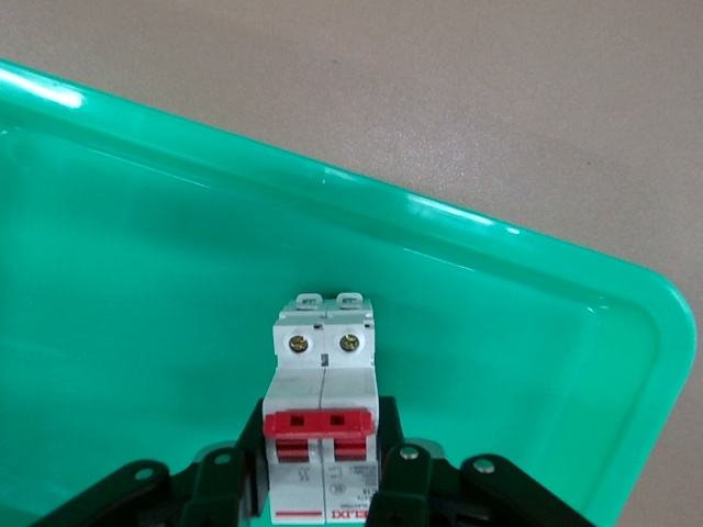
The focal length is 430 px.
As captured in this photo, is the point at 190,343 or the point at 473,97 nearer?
the point at 473,97

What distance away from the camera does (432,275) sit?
19.2 centimetres

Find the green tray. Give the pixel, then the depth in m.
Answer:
(648, 329), 0.171 m

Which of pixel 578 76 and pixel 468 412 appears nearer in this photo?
pixel 578 76

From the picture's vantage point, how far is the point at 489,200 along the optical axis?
186 mm

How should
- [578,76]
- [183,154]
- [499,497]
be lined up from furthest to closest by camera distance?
[578,76] > [183,154] > [499,497]

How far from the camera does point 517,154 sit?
0.598 feet

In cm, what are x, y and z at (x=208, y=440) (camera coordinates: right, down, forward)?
(-7.2, 8.6, 20.8)

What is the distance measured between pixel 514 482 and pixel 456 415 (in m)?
0.106

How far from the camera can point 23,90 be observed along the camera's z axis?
0.152m

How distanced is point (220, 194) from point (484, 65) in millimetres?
125

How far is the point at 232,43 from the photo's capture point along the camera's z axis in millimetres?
174

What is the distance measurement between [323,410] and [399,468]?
3.6 cm

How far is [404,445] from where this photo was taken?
12.2 centimetres

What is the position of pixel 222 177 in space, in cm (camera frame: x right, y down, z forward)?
(-5.6, -3.7, 18.0)

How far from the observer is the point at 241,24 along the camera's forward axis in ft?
0.565

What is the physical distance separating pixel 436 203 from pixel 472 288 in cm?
5.4

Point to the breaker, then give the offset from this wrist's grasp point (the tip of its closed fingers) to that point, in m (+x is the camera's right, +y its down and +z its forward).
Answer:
(324, 424), offset (0.002, -0.010, -0.031)

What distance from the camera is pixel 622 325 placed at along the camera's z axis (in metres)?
0.181
